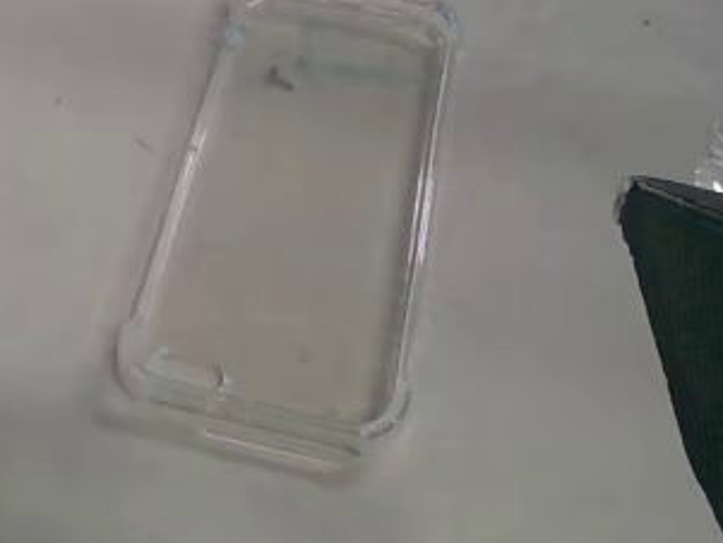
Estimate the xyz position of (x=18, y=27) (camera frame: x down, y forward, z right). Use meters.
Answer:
(-0.064, 0.237, -0.090)

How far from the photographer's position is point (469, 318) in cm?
21.2

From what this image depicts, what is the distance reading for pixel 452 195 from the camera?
0.751 feet

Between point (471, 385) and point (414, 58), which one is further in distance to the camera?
point (414, 58)

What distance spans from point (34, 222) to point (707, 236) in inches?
6.22

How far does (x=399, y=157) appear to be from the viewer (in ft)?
0.764

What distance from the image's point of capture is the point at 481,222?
226mm

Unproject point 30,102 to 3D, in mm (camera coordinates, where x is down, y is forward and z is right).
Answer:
(-42, 226, -82)

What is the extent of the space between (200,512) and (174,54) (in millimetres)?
120

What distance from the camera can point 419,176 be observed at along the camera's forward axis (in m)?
0.231

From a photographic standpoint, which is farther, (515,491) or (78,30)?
(78,30)

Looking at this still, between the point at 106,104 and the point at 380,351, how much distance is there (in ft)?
0.303

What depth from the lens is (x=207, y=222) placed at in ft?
0.710

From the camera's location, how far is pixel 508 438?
19.9cm

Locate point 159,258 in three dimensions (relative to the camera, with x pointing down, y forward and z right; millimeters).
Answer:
(-3, 210, -45)

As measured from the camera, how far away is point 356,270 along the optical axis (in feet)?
0.705

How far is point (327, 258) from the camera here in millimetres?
216

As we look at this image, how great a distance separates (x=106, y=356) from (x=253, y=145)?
0.214 ft

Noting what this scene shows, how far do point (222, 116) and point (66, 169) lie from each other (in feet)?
0.135

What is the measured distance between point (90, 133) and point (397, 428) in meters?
0.101
